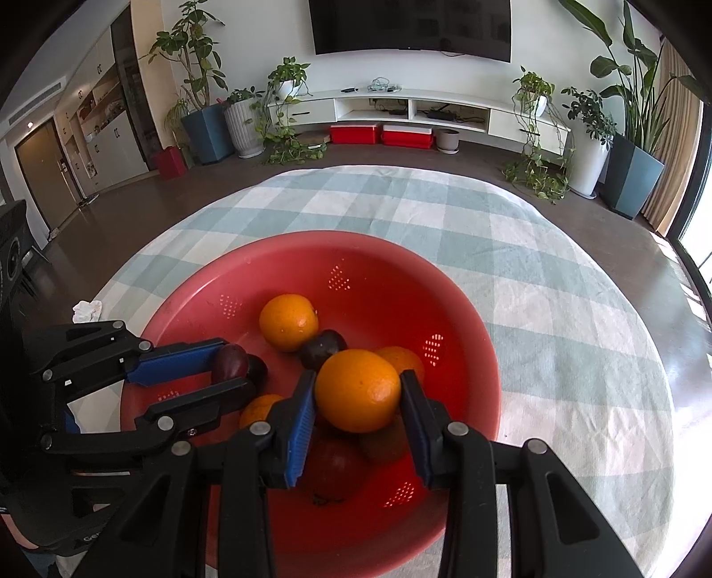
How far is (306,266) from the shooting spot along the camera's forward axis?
182 millimetres

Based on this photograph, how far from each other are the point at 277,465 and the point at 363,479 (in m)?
0.067

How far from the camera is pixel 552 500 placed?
0.046m

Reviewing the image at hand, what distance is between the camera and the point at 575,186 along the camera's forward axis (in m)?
1.229

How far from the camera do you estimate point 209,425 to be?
0.099 m

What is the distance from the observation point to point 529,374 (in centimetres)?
15.7

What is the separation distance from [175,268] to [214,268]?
0.141 metres

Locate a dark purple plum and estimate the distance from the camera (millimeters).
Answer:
(230, 363), 124 millimeters

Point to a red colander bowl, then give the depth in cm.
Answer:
(467, 311), 12.7 cm

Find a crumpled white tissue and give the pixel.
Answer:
(88, 310)

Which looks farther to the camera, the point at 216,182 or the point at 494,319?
the point at 216,182

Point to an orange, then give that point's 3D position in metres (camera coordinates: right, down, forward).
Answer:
(358, 390), at (0.001, 0.031, 0.101)

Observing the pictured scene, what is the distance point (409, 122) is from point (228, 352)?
6.470 feet

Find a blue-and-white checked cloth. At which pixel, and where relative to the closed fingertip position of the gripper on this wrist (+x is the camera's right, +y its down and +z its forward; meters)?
(556, 289), offset (0.182, -0.054, 0.071)

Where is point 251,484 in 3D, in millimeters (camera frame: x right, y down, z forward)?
(-27, 44, 55)

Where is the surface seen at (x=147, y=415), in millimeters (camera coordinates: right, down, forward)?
(-88, 45, 83)

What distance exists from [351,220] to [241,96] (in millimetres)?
2123

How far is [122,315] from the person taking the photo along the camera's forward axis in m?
0.217

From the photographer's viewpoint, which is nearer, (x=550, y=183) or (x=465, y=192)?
(x=465, y=192)

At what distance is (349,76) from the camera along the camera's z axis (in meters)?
1.482

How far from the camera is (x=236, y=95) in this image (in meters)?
1.454

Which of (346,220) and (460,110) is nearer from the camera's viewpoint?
(346,220)
